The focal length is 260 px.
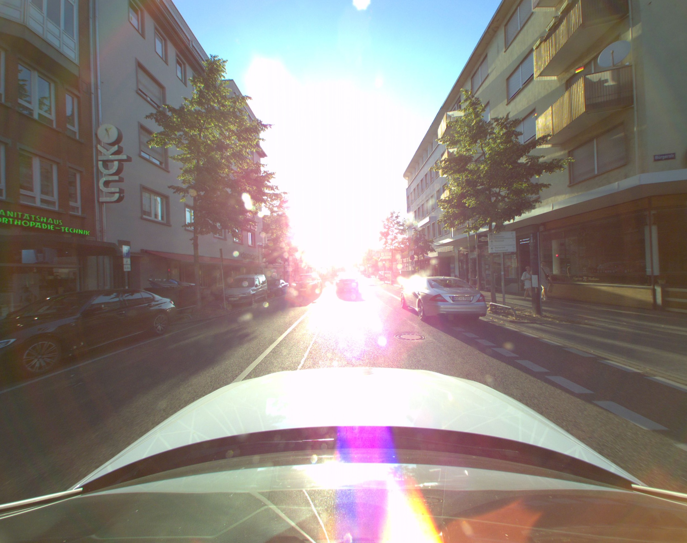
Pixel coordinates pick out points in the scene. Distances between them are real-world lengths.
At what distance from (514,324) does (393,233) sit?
81.4 feet

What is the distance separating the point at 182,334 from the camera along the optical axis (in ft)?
24.3

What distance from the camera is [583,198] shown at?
861 cm

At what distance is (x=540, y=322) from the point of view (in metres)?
7.64

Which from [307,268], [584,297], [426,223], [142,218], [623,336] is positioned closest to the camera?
[623,336]

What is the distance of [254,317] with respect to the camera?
9619mm

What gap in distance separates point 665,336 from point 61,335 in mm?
12638

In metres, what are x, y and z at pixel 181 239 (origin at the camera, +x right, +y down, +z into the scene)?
(-10.19, -1.86, 15.70)

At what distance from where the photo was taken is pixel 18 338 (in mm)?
4336

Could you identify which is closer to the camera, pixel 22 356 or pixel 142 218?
pixel 22 356

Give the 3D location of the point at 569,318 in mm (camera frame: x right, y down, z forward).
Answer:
(6899, 1482, 8003)

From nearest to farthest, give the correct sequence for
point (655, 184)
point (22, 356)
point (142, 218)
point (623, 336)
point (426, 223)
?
1. point (22, 356)
2. point (623, 336)
3. point (655, 184)
4. point (142, 218)
5. point (426, 223)

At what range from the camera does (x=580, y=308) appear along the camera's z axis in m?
9.37

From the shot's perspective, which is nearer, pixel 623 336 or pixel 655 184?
pixel 623 336

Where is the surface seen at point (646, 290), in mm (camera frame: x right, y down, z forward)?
(9739, 654, 8399)

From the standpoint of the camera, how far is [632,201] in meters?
8.73

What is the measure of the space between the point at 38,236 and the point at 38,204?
2.04 meters

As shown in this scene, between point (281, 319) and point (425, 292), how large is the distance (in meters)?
4.80

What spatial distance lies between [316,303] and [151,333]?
705 cm

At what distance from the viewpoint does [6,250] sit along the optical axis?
7.35 m

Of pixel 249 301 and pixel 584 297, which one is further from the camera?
pixel 249 301

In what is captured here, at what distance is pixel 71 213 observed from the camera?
9.48 meters

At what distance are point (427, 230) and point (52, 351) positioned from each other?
1214 inches
